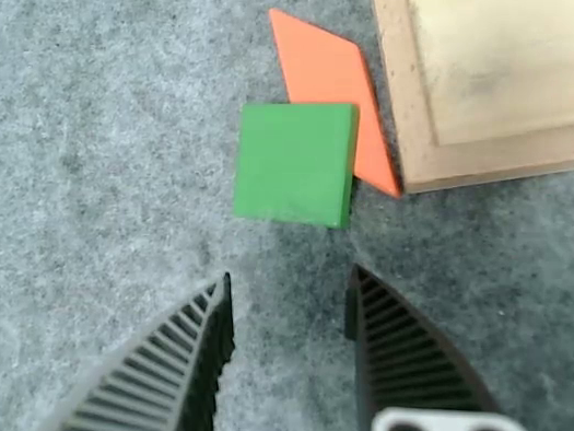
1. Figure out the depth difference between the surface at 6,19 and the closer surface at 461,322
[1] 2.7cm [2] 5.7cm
2
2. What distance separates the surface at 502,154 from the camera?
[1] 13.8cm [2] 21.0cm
1
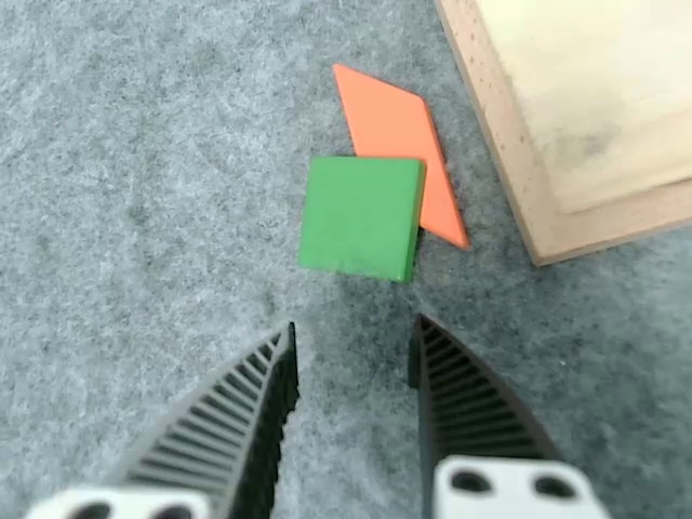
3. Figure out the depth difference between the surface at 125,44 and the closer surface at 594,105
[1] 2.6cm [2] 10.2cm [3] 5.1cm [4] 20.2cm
3
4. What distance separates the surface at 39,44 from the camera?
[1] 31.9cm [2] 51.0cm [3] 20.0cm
3
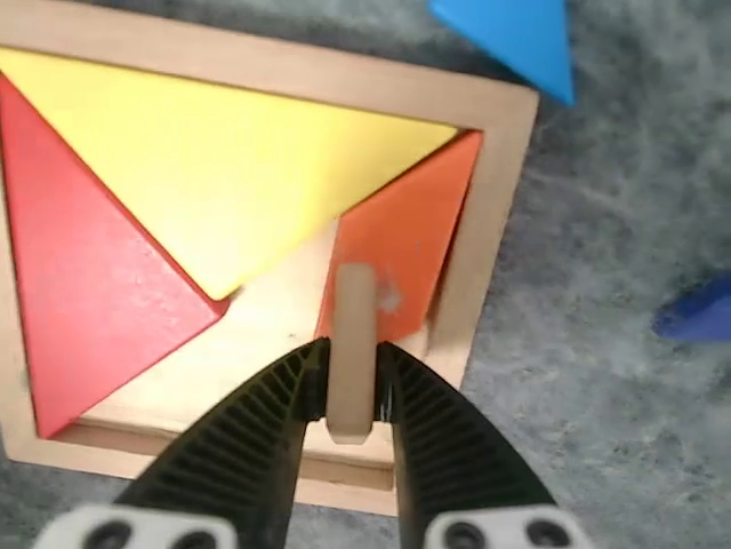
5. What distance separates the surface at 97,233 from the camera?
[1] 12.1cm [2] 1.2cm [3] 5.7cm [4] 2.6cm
1
